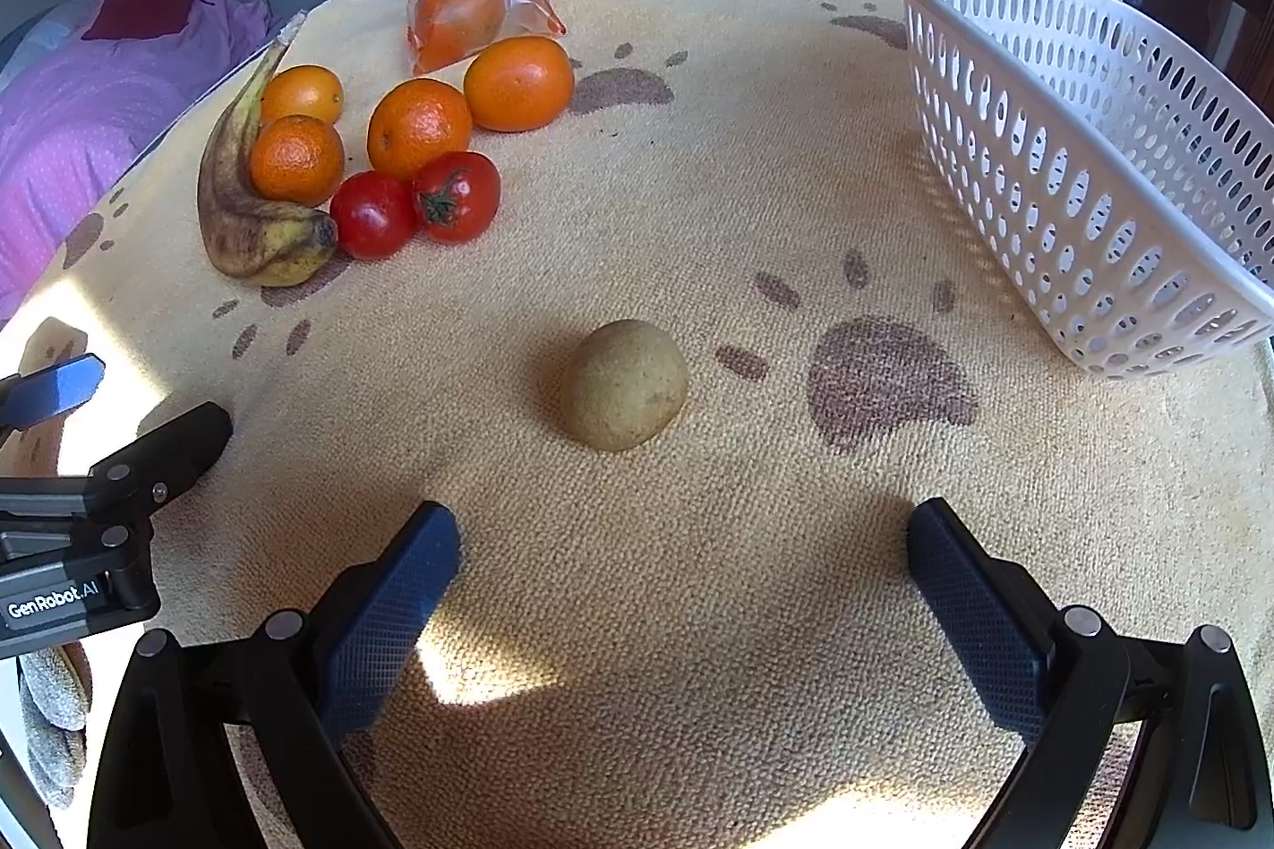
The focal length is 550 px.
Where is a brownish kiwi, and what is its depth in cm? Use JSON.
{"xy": [623, 385], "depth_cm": 11.0}
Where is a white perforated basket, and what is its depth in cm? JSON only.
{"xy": [1122, 161], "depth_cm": 7.1}
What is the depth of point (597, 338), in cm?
11.7
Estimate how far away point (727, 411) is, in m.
0.129
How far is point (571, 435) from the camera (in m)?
0.126
